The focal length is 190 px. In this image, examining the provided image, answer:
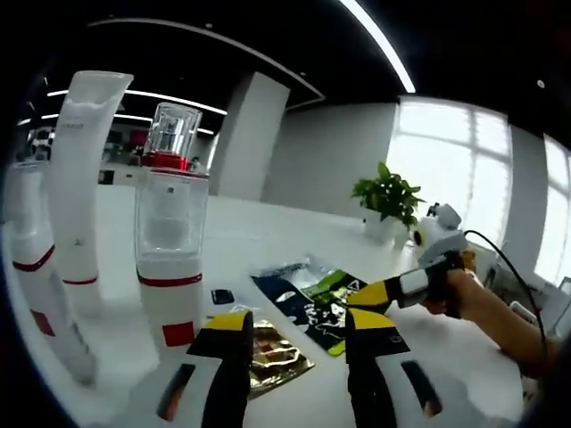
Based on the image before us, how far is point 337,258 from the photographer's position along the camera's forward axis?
0.412 m

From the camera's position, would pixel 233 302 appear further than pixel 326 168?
No

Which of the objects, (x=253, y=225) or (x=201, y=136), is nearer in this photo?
(x=253, y=225)

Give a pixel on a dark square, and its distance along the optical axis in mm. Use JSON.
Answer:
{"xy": [218, 297], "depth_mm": 175}

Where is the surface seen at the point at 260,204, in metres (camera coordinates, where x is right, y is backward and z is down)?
(-0.176, -0.979, -0.109)

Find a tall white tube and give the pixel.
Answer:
(82,168)

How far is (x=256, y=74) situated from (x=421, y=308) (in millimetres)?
3147

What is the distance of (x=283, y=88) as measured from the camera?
8.191ft

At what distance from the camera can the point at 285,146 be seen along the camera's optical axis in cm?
358.4

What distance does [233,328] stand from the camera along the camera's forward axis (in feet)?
0.271

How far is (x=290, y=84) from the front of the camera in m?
2.596

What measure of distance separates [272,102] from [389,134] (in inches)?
71.01

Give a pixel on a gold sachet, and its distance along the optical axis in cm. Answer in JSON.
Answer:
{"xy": [275, 354], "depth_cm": 12.2}

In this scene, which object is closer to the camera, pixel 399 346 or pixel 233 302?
pixel 399 346

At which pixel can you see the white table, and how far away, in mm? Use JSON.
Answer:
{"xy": [268, 236], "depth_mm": 445}

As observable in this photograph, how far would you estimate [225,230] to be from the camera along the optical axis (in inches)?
15.80

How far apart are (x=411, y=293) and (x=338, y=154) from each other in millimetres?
2864

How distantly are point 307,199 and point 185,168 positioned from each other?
3056 millimetres

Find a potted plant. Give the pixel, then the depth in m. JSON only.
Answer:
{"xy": [387, 198], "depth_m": 0.793}

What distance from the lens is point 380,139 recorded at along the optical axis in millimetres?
2251

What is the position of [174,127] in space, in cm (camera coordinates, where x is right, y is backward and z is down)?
(-8.7, -10.4, -7.1)

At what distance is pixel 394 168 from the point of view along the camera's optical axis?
7.114ft
